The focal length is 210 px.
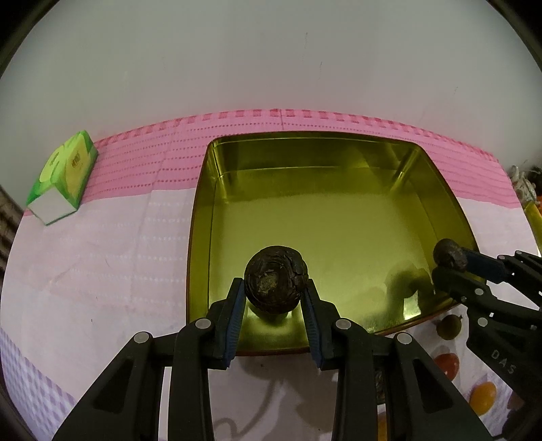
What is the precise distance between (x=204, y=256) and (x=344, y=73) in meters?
0.31

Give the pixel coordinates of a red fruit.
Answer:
(447, 365)

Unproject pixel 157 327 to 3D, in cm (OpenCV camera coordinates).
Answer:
(-9.4, 7.9, 13.7)

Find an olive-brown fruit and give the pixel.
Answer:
[449,326]

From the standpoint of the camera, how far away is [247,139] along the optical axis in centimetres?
18.2

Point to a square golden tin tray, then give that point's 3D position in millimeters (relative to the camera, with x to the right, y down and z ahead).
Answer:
[339,170], at (76, -68, 223)

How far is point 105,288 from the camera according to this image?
149 millimetres

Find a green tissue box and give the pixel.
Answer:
(63, 178)

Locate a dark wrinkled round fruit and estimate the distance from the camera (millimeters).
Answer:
[275,283], 106 millimeters

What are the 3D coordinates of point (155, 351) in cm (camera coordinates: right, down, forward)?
(-4.6, 4.8, 6.2)

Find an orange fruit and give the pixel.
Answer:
(483, 395)

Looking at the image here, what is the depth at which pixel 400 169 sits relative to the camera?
0.22 m

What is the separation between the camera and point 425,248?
17.5 centimetres

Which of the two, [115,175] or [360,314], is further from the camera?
[115,175]

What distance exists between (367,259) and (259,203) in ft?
0.37

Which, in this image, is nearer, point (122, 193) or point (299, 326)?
point (299, 326)

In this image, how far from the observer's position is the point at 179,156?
236mm

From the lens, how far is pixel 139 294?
15.0 centimetres

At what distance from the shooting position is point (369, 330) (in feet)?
0.46

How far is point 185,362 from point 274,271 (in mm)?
66

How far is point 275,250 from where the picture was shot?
0.382 feet

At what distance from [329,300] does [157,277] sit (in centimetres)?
14.6

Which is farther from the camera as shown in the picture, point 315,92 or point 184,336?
point 315,92
